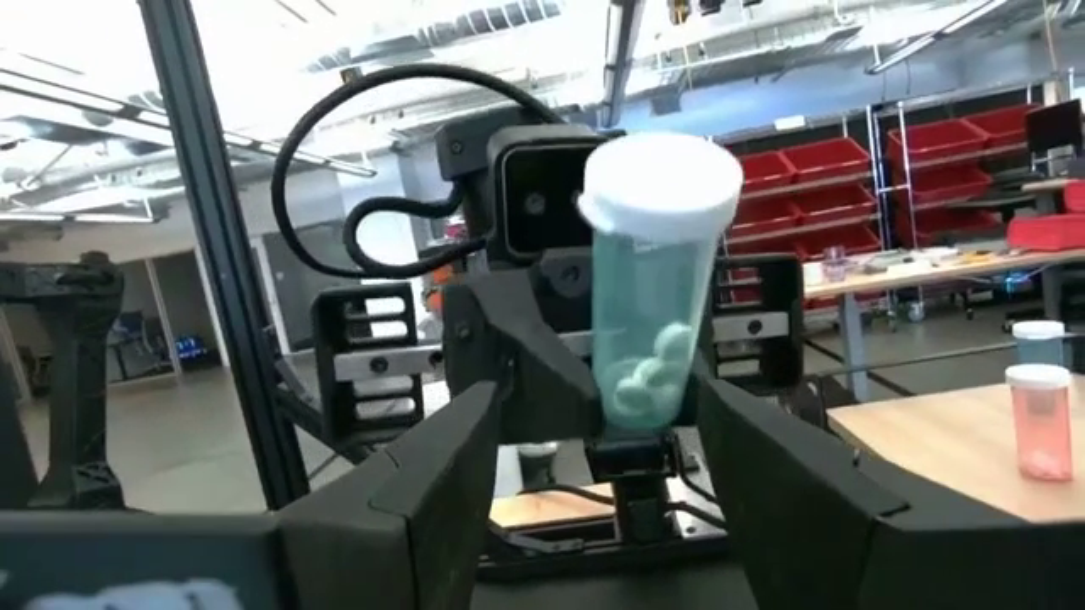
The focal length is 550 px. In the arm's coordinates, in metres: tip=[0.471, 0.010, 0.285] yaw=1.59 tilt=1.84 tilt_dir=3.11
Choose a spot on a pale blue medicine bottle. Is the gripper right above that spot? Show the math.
Pale blue medicine bottle: at (656, 202)
Spot straight below the gripper: (598, 400)
Offset right in the picture: about 0.015 m
Offset up in the picture: about -0.018 m (measured in the arm's xy plane; from this camera angle, the point appears above the landing spot)
Picture right, in the arm's axes = (cos(yaw), sin(yaw)) = (cos(1.59), sin(1.59)) = (-0.019, 1.000)
Picture up, in the arm's axes = (-sin(yaw), cos(yaw)) = (-1.000, -0.019)
Move = offset right * picture right + offset up * picture up = 0.015 * (-0.019, 1.000) + (-0.018) * (-1.000, -0.019) = (0.018, 0.015) m
Target = tip + move = (0.471, 0.010) + (0.018, 0.015) = (0.489, 0.025) m
Distance to move = sqrt(0.018^2 + 0.015^2) = 0.023 m
Lined up (within 0.02 m)? 0.023 >= 0.02, so no
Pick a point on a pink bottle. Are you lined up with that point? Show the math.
Pink bottle: at (1038, 382)
Spot straight below the gripper: (598, 400)
Offset right in the picture: about 0.249 m
Offset up in the picture: about 0.187 m
Picture right, in the arm's axes = (cos(yaw), sin(yaw)) = (cos(1.59), sin(1.59)) = (-0.019, 1.000)
Picture up, in the arm's axes = (-sin(yaw), cos(yaw)) = (-1.000, -0.019)
Move = offset right * picture right + offset up * picture up = 0.249 * (-0.019, 1.000) + 0.187 * (-1.000, -0.019) = (-0.192, 0.245) m
Target = tip + move = (0.471, 0.010) + (-0.192, 0.245) = (0.279, 0.255) m
Distance to move = sqrt((-0.192)^2 + 0.245^2) = 0.311 m
Lined up (within 0.02 m)? 0.311 >= 0.02, so no
